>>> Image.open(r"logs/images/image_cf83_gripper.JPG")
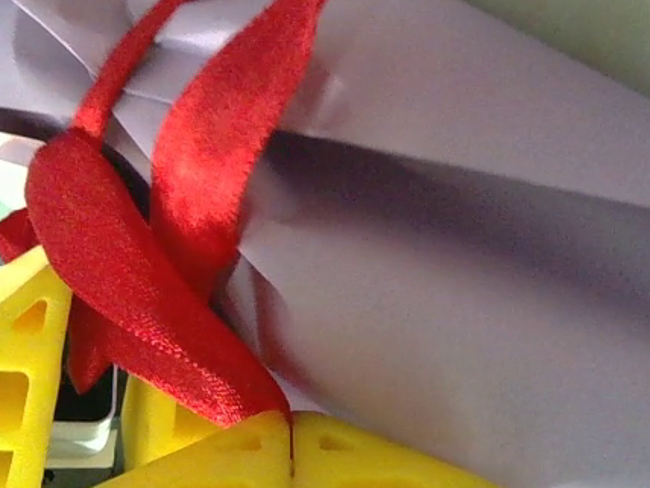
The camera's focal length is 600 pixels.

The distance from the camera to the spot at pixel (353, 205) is 0.083 m.
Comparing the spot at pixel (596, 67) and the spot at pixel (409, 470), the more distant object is the spot at pixel (596, 67).
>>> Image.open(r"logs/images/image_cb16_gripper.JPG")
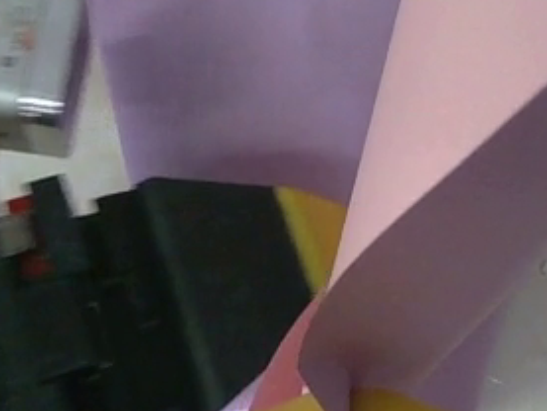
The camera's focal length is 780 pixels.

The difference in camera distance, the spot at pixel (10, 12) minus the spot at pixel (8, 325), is 0.040 m.
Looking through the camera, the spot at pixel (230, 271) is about 0.188 m away.
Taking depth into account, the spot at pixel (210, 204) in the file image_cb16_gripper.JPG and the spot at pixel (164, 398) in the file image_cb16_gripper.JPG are 0.046 m apart.
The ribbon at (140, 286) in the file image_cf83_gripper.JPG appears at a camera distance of 0.085 m.
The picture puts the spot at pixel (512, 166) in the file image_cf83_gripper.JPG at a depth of 0.079 m.
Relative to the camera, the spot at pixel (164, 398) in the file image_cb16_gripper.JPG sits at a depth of 0.178 m.
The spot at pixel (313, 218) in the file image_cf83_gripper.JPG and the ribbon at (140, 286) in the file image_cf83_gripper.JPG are 0.027 m apart.
